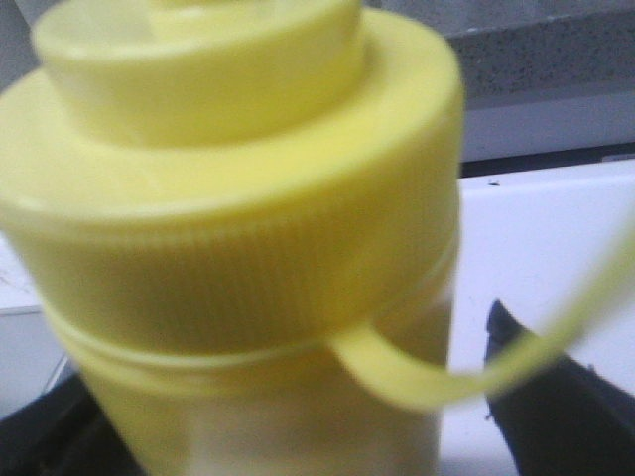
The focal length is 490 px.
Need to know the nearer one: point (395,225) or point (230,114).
point (230,114)

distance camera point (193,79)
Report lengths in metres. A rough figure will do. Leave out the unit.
0.09

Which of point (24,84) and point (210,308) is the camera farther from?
point (24,84)

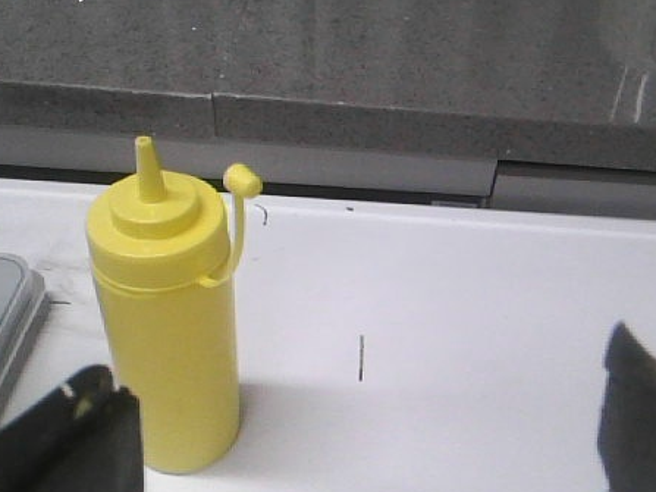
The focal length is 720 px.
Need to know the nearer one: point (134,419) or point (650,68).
point (134,419)

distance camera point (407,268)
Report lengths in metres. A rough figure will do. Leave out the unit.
0.54

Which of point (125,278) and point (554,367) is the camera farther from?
point (554,367)

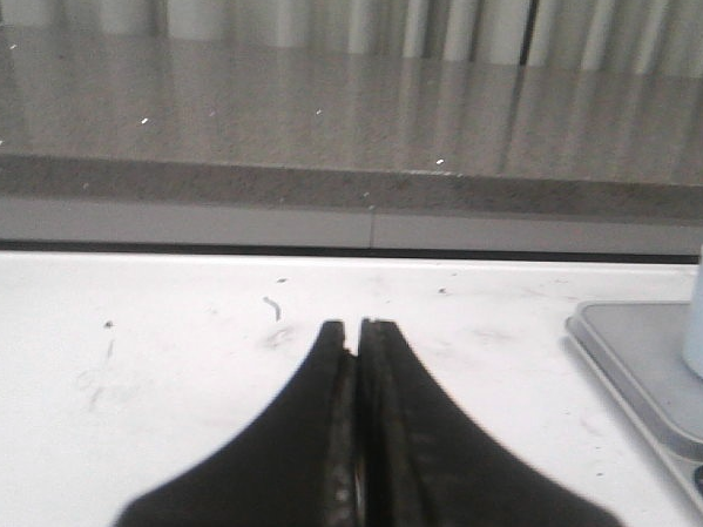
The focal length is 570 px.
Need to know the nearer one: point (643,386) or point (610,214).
point (643,386)

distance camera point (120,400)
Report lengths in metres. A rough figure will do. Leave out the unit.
0.38

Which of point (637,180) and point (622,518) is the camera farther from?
point (637,180)

